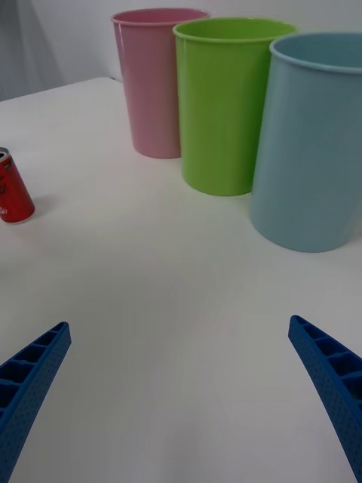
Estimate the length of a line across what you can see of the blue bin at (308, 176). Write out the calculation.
Real size ≈ 26.4 cm
Edge pixels: (306, 34), (306, 251)
Size in the image = 251 - 34 = 217 px
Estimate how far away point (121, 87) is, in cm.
90.3
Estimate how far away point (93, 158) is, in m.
0.592
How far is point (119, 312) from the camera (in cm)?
33.8
